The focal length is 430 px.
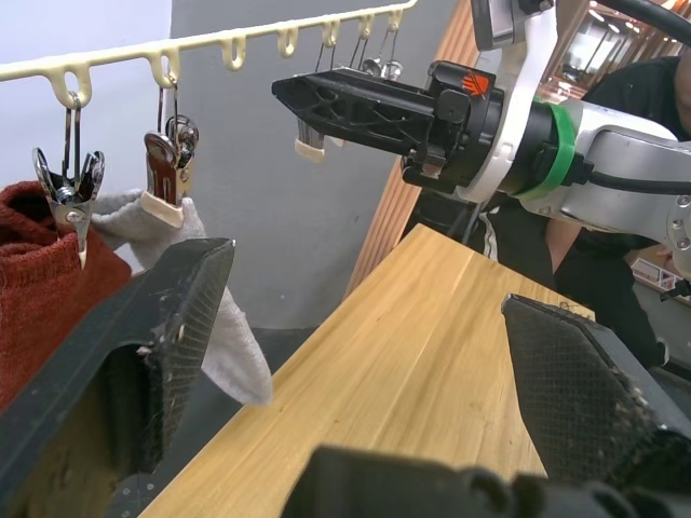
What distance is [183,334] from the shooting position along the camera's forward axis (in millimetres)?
66

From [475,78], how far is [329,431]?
279 millimetres

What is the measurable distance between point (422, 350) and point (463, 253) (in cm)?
21.9

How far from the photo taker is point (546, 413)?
0.08m

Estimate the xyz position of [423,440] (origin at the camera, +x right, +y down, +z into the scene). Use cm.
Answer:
(6.6, 15.1, 35.0)

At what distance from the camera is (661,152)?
0.631 feet

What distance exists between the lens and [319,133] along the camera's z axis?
19.5 cm

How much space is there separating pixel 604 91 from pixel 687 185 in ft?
2.97

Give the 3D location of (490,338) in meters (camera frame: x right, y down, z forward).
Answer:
(0.159, 0.087, 0.463)

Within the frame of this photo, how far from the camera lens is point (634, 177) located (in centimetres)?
19.9

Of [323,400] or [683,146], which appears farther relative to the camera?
[323,400]

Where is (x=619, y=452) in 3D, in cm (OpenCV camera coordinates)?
(4.1, 2.9, 6.3)

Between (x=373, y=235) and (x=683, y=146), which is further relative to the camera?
(x=373, y=235)

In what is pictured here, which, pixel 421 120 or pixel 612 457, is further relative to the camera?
pixel 421 120

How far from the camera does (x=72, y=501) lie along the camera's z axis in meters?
0.05

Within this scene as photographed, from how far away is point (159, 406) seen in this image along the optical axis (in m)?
0.06

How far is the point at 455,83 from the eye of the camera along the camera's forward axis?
186mm

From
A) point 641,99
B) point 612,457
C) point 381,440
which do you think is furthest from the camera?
point 641,99

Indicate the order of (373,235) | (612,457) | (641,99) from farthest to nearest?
(641,99), (373,235), (612,457)

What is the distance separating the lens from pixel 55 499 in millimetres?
50

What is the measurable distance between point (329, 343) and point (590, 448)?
0.36 meters

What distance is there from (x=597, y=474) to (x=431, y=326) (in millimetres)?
406

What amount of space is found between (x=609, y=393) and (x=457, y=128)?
142mm
